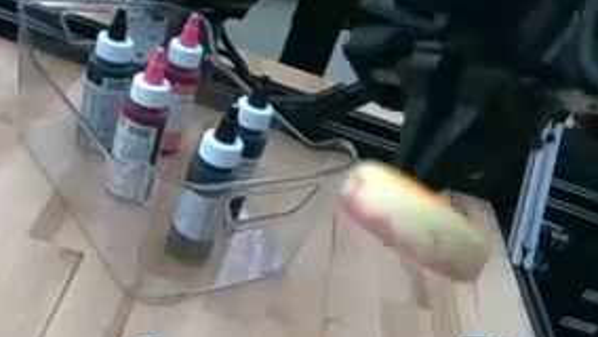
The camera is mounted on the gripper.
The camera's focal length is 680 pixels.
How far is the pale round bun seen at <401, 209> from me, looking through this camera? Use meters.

0.321 m from the camera.

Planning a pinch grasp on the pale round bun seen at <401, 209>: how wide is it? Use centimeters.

3.2 cm wide.

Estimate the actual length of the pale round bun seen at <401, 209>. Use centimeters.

7.9 cm, roughly.

